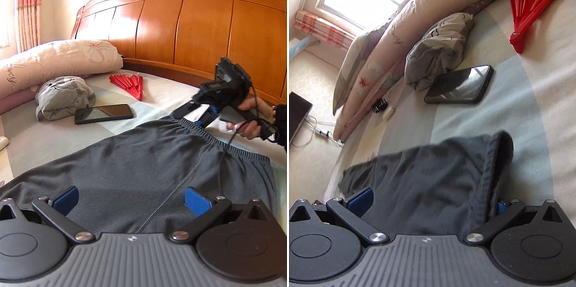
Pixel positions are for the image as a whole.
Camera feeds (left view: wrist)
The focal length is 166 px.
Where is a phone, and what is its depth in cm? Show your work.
Pixel: (104, 113)
Edge pixels: (74, 117), (132, 110)
Span in pixels = √((132 - 74)² + (117 - 110)²) = 58 px
Physical span ≈ 16.2 cm
Depth = focal length · physical span / span in pixels = 166 · 16.2 / 58 = 46.4 cm
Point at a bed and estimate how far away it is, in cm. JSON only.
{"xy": [50, 137], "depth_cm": 36.8}
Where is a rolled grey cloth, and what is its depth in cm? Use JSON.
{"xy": [65, 99], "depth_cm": 42.3}
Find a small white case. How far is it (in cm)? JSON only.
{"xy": [0, 143], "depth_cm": 33.2}
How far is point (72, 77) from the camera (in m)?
0.55
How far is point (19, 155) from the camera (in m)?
0.32
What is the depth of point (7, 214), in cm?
7.1
